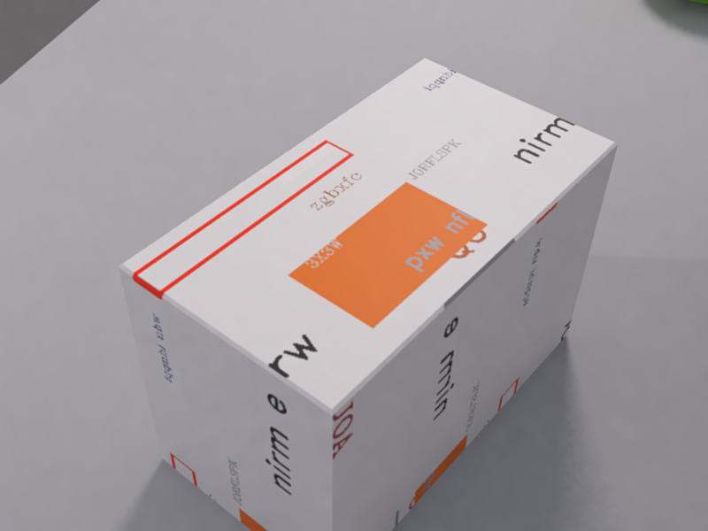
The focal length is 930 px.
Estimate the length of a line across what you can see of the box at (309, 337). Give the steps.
Real span ≈ 14.7 cm
Endpoints: (185, 476), (521, 101)
Span in pixels = √((521 - 185)² + (476 - 101)²) = 504 px
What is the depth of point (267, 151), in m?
0.388
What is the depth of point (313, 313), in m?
0.211
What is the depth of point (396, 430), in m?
0.227
